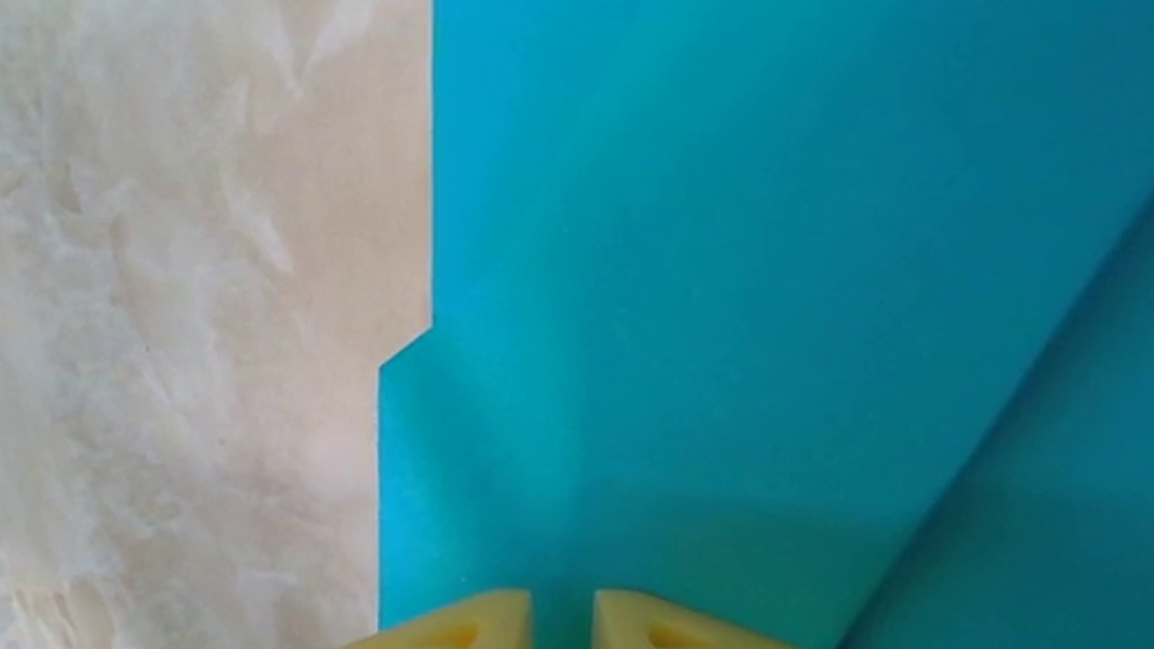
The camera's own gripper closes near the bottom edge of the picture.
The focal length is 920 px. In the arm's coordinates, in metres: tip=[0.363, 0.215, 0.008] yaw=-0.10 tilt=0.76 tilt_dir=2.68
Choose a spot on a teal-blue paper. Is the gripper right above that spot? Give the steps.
Teal-blue paper: at (1101, 589)
Spot straight below the gripper: (570, 632)
Error right in the image ≈ 0.045 m
Error up in the image ≈ 0.021 m
Image right, in the arm's axes = (cos(yaw), sin(yaw)) = (cos(-0.10), sin(-0.10)) = (0.995, -0.100)
Image up, in the arm's axes = (-sin(yaw), cos(yaw)) = (0.100, 0.995)
Move = error right · image right + error up · image up = 0.045 · (0.995, -0.100) + 0.021 · (0.100, 0.995) = (0.047, 0.016) m
Target = tip + move = (0.363, 0.215) + (0.047, 0.016) = (0.410, 0.231) m
Distance to move = √(0.047² + 0.016²) = 0.050 m
Lined up (within 0.02 m)? 0.050 ≥ 0.02, so no
